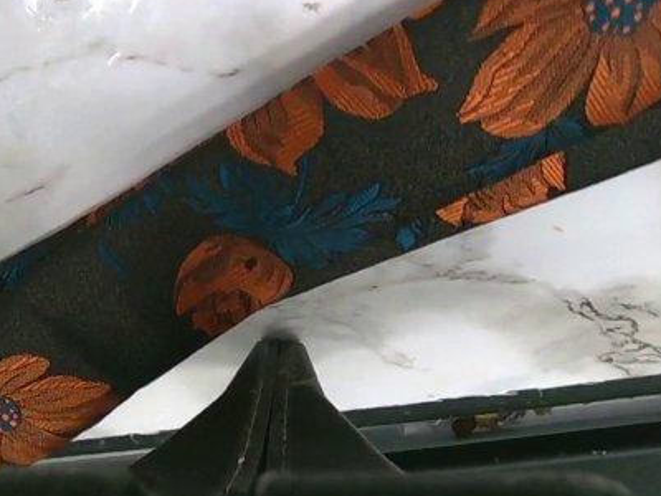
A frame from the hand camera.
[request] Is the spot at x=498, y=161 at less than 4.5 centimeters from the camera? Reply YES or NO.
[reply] NO.
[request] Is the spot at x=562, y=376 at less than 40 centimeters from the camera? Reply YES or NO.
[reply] YES.
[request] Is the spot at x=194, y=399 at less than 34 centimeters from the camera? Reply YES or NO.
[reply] YES.
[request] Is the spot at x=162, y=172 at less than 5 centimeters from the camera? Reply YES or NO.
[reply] NO.
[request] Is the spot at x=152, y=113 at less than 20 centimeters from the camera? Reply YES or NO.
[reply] YES.
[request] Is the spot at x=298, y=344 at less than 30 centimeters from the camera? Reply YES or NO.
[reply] YES.
